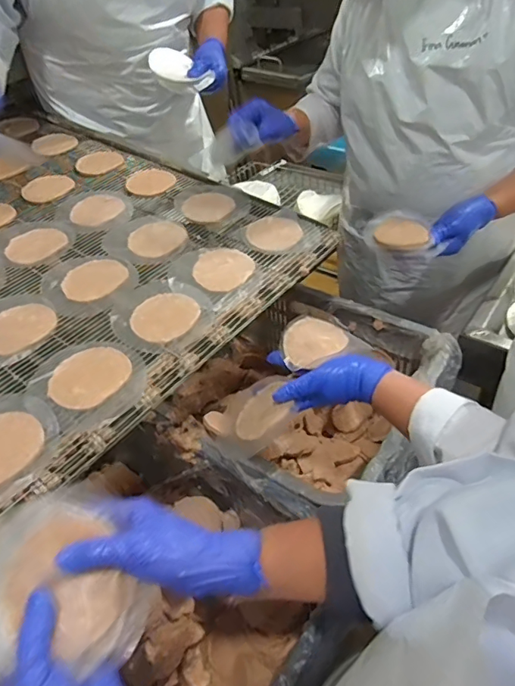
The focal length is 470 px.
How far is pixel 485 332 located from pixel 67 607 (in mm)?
723

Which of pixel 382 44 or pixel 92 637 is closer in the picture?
pixel 92 637

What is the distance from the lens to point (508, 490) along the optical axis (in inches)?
11.52

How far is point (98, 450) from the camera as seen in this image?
46.9 centimetres

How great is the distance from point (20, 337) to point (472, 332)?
2.256 feet

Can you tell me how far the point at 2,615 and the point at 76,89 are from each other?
38.26 inches

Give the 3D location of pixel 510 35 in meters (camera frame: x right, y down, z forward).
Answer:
(0.372, -0.453, 0.695)

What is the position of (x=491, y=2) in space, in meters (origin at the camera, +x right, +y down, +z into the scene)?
(0.337, -0.490, 0.680)

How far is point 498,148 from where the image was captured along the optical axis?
0.839 m

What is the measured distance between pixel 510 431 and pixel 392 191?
1.952 feet

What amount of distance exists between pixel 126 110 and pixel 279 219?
0.504 m

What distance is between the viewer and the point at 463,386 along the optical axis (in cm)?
85.6

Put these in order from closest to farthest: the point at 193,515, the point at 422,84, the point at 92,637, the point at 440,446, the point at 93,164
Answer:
the point at 92,637
the point at 440,446
the point at 193,515
the point at 422,84
the point at 93,164

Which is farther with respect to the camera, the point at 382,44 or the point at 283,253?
the point at 382,44

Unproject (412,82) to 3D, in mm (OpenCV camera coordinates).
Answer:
(253, -424, 771)

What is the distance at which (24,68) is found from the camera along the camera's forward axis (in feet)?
3.179

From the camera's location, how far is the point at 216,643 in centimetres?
64.5

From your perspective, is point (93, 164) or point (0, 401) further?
point (93, 164)

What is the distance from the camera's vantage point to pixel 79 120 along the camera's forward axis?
1.001 meters

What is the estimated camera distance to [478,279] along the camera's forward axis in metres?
1.028

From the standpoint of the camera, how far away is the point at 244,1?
1984mm

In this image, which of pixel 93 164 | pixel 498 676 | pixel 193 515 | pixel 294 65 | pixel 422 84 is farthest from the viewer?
pixel 294 65

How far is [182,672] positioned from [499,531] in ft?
1.687
